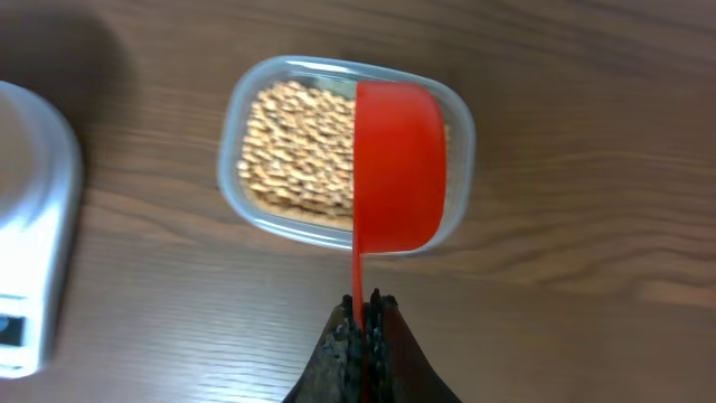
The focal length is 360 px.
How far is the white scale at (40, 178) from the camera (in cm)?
28.1
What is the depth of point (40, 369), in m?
0.285
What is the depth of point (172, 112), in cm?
30.6
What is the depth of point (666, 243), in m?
0.311
